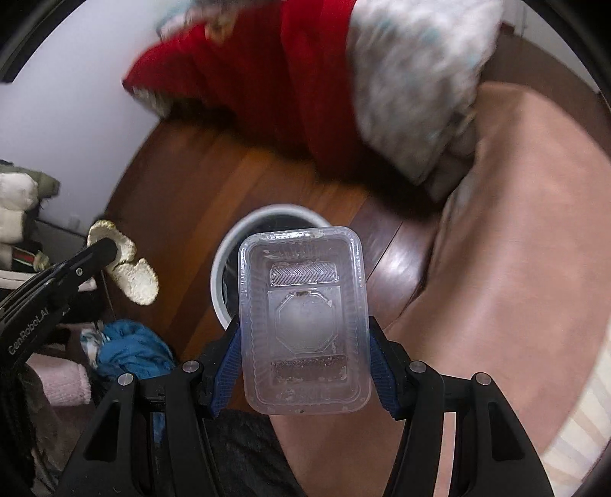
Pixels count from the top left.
Point (364, 139) sits deeper in the scene than point (177, 382), by 38.2 centimeters.
Point (302, 216) sits 37.1 centimeters from the camera.
The distance separating point (177, 382) and point (419, 86) is roughly 39.7 centimeters.
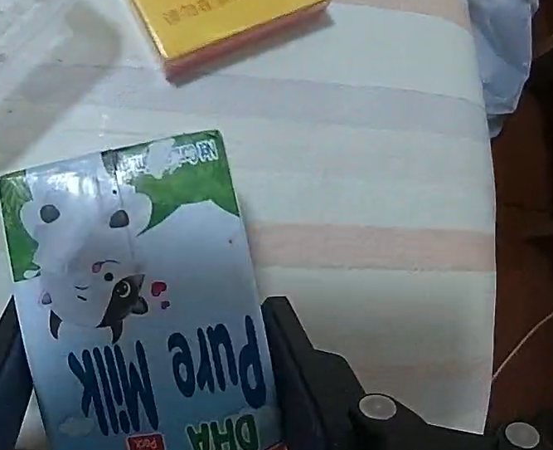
Point (310, 165) sits 14.4 centimeters from the camera.
The distance separating point (325, 159) and point (7, 45) is roughly 9.9 centimeters.
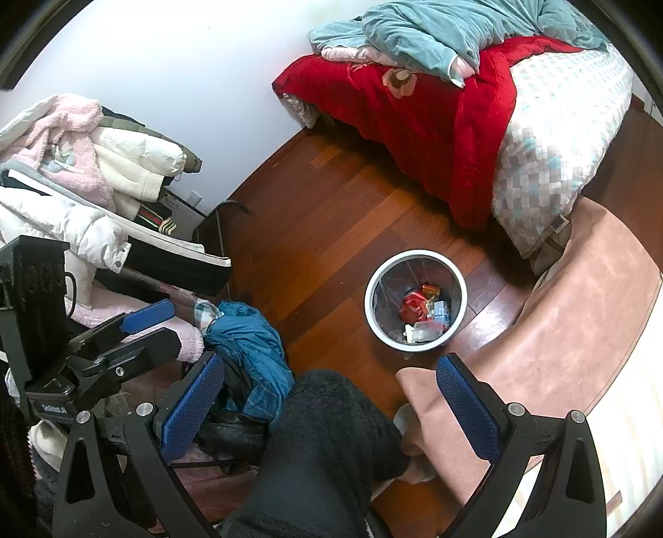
Point (264, 308) sits 110.6 centimeters from the camera.
The distance separating point (177, 385) and point (243, 191) is roughly 165.1 centimeters.
